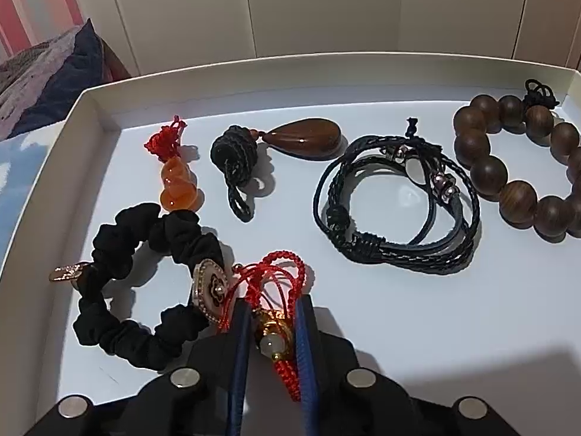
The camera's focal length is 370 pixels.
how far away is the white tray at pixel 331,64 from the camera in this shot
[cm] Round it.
Roughly 18 centimeters.
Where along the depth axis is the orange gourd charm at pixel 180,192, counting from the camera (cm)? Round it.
About 16 centimeters from the camera.
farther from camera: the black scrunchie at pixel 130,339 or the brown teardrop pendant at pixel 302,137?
Probably the brown teardrop pendant.
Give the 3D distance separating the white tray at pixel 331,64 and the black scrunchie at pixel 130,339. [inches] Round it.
The distance is about 6 inches.
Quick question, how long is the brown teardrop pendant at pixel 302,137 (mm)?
I'd say 40 millimeters.
